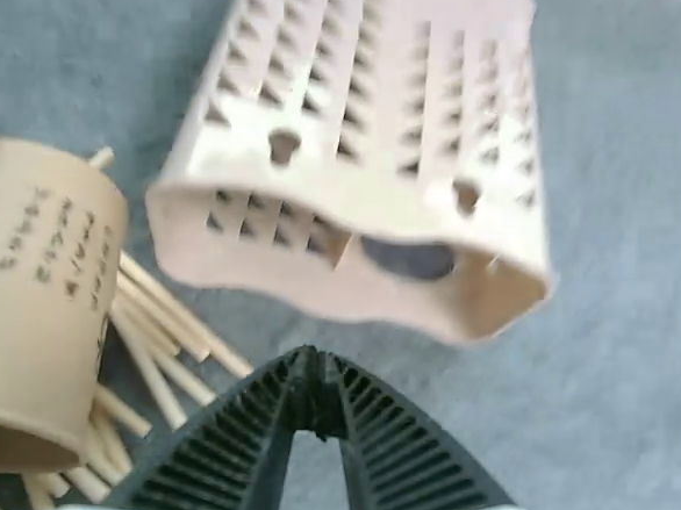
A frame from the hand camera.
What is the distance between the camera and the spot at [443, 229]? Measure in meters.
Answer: 0.173 m
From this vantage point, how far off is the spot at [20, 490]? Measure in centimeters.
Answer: 17.5 cm
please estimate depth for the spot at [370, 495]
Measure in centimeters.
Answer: 8.3 cm
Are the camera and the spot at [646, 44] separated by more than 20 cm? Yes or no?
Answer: yes
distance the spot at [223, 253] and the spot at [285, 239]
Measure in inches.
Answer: 1.1 in
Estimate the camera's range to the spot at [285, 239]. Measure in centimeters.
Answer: 23.7 cm
